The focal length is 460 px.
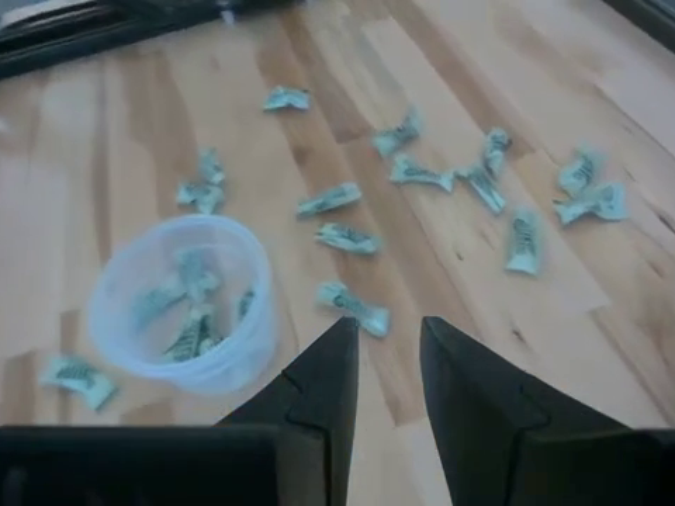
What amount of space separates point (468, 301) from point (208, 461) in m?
0.317

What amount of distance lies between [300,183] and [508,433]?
372 mm

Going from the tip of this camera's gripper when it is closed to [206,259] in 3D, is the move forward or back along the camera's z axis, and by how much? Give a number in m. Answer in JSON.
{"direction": "forward", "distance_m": 0.209}

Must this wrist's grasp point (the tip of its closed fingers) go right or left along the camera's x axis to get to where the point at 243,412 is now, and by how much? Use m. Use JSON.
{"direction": "left", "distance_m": 0.025}

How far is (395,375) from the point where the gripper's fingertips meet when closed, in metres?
0.213

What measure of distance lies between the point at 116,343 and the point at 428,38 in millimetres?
459

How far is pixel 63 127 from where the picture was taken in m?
0.509

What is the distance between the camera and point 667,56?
458mm

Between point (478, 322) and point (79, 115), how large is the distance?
1.584ft

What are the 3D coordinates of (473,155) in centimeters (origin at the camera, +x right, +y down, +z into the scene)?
(12.3, -8.9, 41.3)

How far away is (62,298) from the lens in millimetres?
378

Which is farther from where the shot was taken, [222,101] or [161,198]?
[222,101]

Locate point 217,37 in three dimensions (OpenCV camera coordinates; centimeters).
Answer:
(-15.1, -27.1, 57.5)

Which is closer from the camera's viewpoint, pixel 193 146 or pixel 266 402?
pixel 266 402

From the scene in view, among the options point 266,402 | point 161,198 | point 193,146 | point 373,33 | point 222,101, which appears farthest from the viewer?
point 373,33

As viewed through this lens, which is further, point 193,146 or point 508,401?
point 193,146

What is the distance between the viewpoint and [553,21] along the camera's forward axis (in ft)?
1.682

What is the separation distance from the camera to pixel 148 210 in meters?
0.422

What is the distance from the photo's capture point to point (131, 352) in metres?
0.264

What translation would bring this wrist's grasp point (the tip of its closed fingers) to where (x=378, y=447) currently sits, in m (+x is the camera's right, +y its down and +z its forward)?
(0.014, 0.103, 0.176)

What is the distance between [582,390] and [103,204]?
42.8 centimetres

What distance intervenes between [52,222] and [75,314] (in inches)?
4.40

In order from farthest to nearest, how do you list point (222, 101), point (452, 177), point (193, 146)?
point (222, 101), point (193, 146), point (452, 177)

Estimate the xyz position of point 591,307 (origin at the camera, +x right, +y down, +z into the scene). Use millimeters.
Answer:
(181, 38, 320)

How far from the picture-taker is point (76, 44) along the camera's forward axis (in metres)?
0.579

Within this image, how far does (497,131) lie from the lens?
411 millimetres

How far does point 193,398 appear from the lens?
0.318 metres
